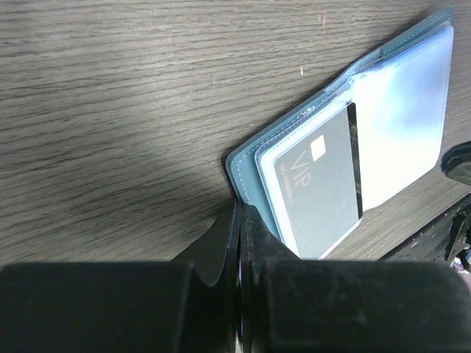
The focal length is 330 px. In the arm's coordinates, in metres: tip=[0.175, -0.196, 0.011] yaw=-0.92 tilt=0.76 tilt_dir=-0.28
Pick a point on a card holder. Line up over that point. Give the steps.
Card holder: pixel (384, 117)
Where the gripper would land: (232, 206)
Error right in the picture ≈ 0.089 m
Error up in the picture ≈ 0.030 m
Picture right, in the arm's axes = (cos(yaw), sin(yaw)) = (cos(-0.92), sin(-0.92)) = (0.606, -0.796)
Picture up, in the arm's axes = (-sin(yaw), cos(yaw)) = (0.796, 0.606)
Move = error right * picture right + error up * picture up = 0.089 * (0.606, -0.796) + 0.030 * (0.796, 0.606) = (0.078, -0.053) m
Target = tip + move = (0.175, -0.196) + (0.078, -0.053) = (0.253, -0.249) m
Length of the move = sqrt(0.078^2 + (-0.053)^2) = 0.094 m
Lined up before the move (within 0.02 m)? 0.094 >= 0.02, so no
